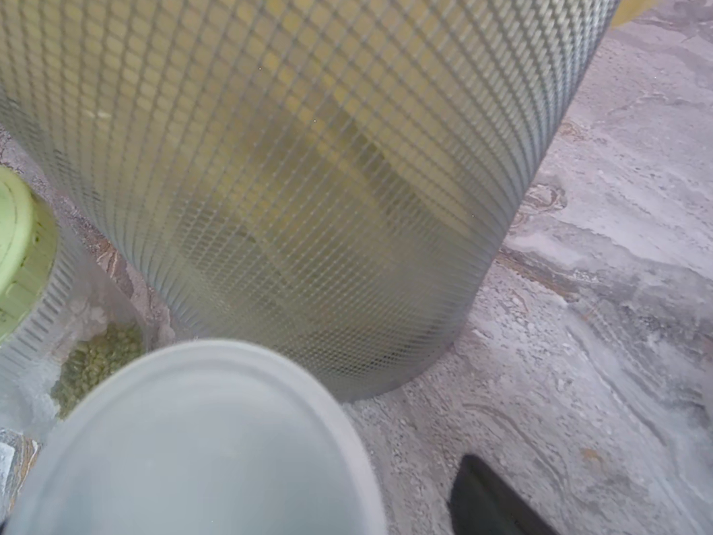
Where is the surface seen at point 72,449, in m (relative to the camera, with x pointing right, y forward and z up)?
(-0.047, 0.069, -0.028)

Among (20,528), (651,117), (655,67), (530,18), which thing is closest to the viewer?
(20,528)

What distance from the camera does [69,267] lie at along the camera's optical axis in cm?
16.3

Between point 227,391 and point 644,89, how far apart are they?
39.0 centimetres

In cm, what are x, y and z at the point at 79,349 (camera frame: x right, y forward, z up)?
(-12.1, 18.1, -3.4)

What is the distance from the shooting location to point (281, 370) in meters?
0.074

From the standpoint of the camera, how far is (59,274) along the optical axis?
156mm

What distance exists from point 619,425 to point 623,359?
0.107 ft

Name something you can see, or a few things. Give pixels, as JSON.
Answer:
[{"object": "tall jar", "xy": [190, 494]}]

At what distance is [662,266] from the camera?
11.52 inches

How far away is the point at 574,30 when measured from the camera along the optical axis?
0.366 feet

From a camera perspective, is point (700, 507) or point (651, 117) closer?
point (700, 507)

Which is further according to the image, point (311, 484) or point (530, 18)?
point (530, 18)

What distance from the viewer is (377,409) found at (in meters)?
0.251

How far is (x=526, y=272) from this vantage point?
0.956ft

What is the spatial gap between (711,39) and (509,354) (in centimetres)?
29.9

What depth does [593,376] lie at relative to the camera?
262mm
